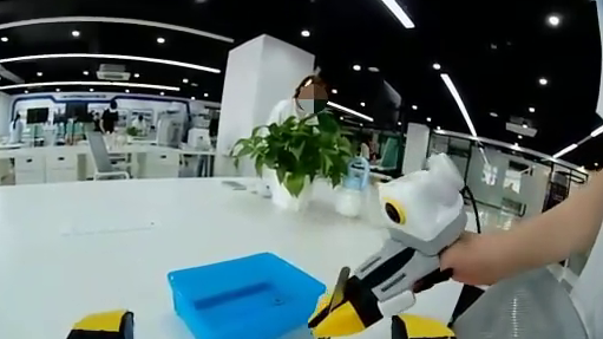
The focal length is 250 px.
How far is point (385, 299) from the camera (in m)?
0.181
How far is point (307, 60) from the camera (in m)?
3.278
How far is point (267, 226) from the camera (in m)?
0.662
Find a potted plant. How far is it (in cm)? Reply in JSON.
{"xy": [294, 152], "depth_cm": 69.3}
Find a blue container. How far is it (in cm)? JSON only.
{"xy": [240, 304], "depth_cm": 32.3}
